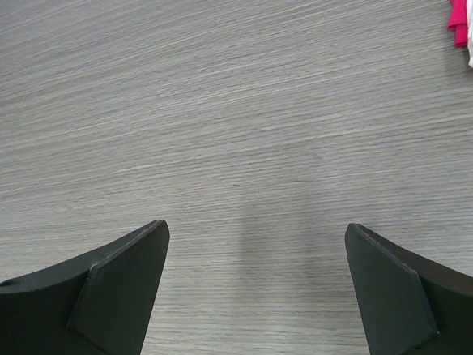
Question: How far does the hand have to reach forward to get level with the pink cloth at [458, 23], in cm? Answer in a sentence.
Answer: The fingertips would come level with the pink cloth at [458, 23] after a forward move of 13.7 cm.

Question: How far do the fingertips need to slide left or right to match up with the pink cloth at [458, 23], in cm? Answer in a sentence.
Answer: In the left-right direction, the pink cloth at [458, 23] is displaced from the claw by 13.2 cm to the right.

